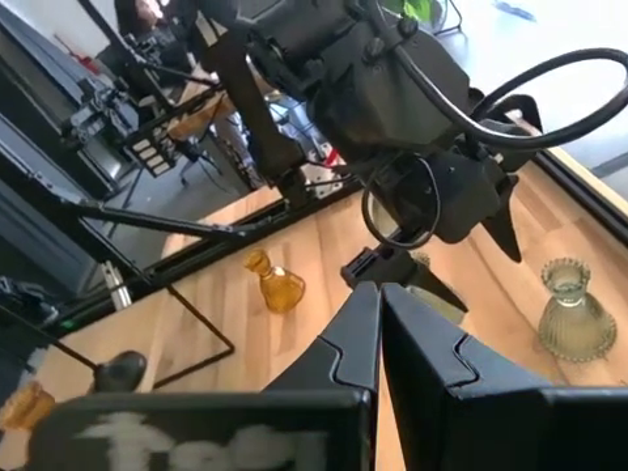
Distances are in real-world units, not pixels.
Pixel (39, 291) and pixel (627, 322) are 40 inches apart.
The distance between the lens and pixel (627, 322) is 15 inches.
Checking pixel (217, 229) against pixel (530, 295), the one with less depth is pixel (530, 295).
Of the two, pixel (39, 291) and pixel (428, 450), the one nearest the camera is pixel (428, 450).
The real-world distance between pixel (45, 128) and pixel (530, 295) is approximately 156 inches.
